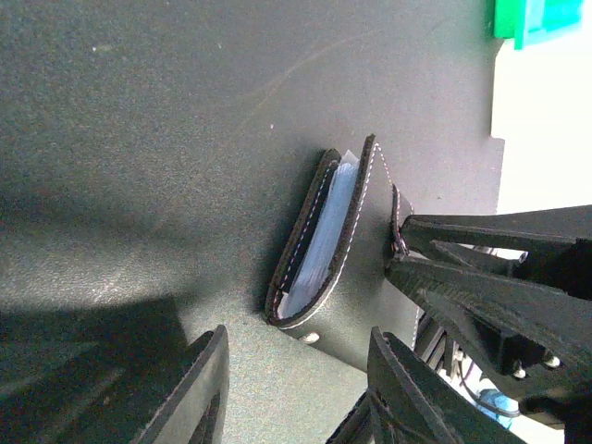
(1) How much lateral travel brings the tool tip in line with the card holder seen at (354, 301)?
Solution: right 2.0 cm
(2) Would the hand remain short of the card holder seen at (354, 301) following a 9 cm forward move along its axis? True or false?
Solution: false
